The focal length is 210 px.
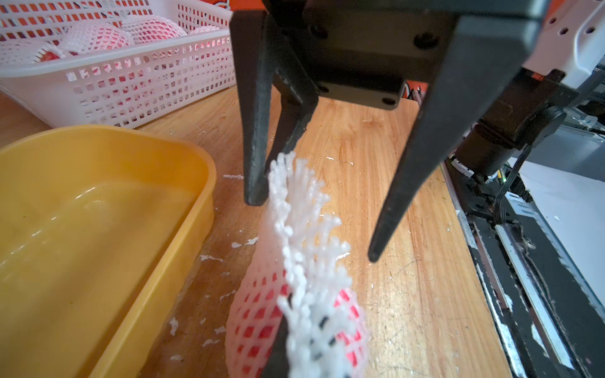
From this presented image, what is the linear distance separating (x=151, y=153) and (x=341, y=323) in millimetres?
227

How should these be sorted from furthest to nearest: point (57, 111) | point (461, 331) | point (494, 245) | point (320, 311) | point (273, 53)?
point (494, 245) → point (57, 111) → point (461, 331) → point (273, 53) → point (320, 311)

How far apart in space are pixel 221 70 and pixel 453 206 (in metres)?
0.425

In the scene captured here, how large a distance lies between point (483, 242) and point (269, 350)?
0.978 ft

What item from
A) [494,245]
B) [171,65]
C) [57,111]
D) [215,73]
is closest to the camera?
[57,111]

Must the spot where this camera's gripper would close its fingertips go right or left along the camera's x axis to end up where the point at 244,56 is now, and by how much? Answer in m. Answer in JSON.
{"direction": "left", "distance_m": 0.027}

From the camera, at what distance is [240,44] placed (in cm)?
9.4

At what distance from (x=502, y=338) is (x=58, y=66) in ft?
1.494

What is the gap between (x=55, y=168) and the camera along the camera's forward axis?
7.43 inches

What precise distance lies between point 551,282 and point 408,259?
164 millimetres

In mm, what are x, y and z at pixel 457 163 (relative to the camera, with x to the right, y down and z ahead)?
(244, -30, 344)

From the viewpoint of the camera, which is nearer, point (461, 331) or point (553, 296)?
point (461, 331)

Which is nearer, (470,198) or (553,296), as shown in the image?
(553,296)

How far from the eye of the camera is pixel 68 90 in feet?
0.693

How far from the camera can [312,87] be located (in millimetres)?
128

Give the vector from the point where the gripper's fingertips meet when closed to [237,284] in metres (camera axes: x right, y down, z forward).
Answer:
(-0.060, 0.033, 0.089)

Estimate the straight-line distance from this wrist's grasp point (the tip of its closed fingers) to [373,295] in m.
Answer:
0.128

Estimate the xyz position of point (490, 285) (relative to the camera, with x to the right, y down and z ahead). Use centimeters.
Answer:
(19.4, 10.2, 22.4)

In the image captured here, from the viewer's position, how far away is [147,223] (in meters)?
0.205

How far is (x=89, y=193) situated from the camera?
212 millimetres

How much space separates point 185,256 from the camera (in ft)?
0.517

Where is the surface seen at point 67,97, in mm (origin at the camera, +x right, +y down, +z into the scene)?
(-244, -81, 215)

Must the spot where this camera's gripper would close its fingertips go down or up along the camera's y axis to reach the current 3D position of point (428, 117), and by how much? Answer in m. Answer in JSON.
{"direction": "up", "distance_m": 0.070}

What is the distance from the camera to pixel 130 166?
0.218 m

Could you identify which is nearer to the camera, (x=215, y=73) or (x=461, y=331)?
(x=461, y=331)

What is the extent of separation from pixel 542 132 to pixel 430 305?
0.234 metres

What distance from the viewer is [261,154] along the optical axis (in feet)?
0.348
